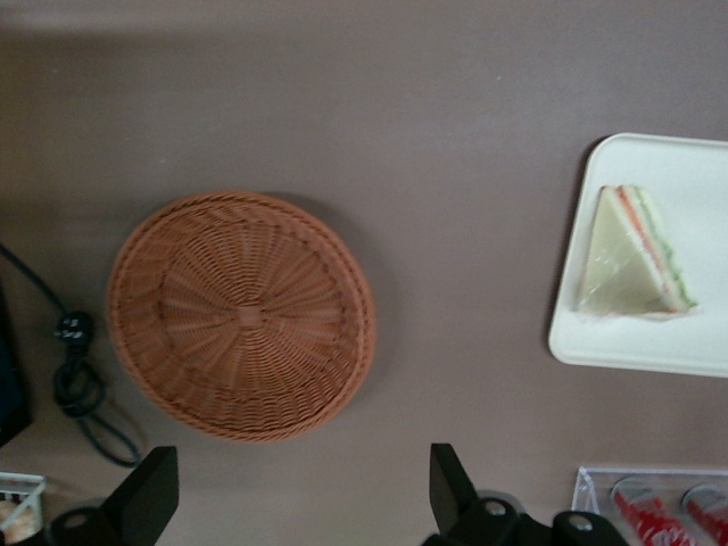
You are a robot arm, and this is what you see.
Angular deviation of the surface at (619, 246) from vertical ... 6°
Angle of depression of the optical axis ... 74°
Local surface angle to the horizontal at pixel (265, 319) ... 1°
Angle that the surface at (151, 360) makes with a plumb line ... 35°
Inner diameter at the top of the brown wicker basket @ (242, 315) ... 27.3 centimetres
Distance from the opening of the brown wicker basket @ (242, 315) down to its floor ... 4.3 centimetres
